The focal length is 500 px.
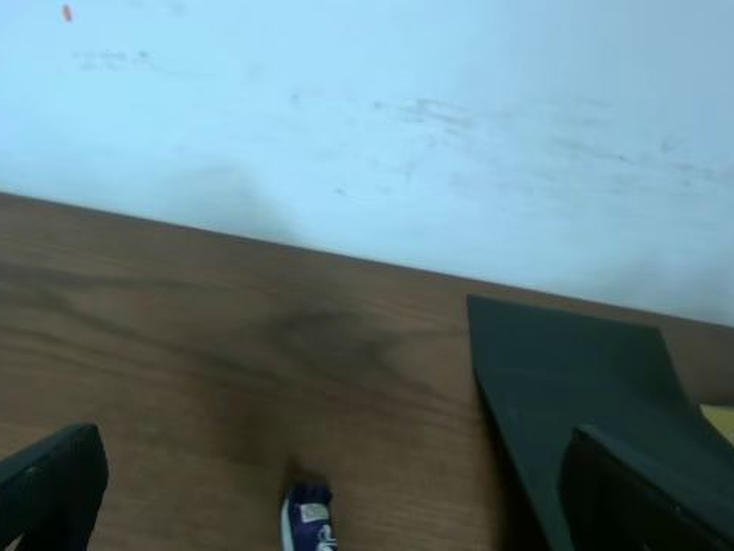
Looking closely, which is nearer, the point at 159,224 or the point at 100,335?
the point at 100,335

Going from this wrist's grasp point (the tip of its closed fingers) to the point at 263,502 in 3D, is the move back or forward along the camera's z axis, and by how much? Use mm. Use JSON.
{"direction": "forward", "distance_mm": 237}

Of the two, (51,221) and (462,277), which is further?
(462,277)

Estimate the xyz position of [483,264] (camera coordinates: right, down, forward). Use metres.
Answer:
(0.122, -0.012, 0.536)

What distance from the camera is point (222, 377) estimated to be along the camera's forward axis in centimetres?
38.1

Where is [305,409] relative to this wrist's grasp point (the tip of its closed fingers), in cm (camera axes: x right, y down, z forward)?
(-4.0, 6.9, 28.5)

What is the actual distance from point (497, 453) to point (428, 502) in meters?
0.07

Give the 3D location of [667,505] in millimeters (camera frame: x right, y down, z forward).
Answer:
(40, 31, 70)

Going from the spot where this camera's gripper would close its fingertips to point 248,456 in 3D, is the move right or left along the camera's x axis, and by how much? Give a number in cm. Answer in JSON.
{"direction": "left", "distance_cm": 7.7}

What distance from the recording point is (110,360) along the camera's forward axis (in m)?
0.37

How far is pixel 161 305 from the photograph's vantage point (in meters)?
0.41

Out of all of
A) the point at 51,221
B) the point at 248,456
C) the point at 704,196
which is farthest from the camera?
the point at 704,196

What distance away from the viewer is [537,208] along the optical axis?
0.48m

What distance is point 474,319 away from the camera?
1.544 feet

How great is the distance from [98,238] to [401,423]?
0.31 m

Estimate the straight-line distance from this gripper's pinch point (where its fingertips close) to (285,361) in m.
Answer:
0.31

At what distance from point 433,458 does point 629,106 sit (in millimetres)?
315

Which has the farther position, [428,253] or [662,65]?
[428,253]

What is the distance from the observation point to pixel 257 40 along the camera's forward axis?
37.2 centimetres

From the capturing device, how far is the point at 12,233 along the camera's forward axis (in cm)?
41.8

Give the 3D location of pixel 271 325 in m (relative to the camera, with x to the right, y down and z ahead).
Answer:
(-0.082, 0.043, 0.420)

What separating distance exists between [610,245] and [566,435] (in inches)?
8.81

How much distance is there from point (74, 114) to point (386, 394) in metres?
0.36

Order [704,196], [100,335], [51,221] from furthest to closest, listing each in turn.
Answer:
[704,196] → [51,221] → [100,335]

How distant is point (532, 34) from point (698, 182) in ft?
0.70

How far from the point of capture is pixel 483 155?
441 mm

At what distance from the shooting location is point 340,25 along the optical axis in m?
0.36
